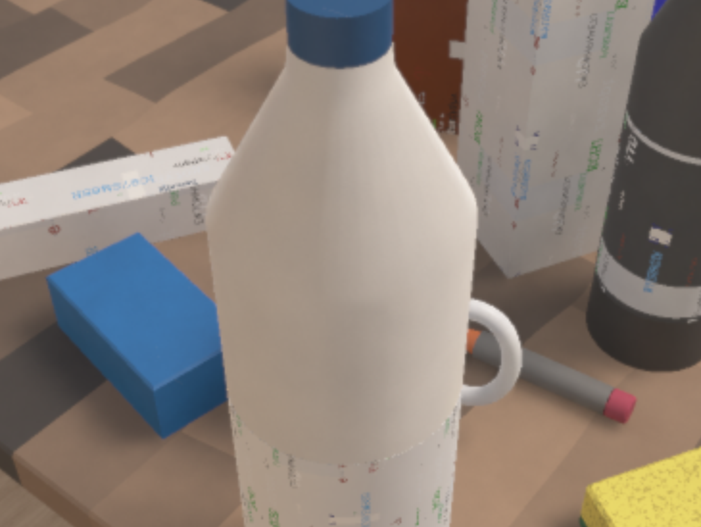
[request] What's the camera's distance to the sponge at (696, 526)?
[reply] Roughly 0.501m from the viewpoint.
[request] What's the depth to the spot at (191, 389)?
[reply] 0.573m or so.
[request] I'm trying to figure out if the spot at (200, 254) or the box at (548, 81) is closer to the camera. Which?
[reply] The nearer one is the box at (548, 81).
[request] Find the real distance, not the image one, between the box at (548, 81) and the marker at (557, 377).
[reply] Roughly 0.159m.
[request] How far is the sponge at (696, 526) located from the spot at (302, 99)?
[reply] It's about 0.307m.
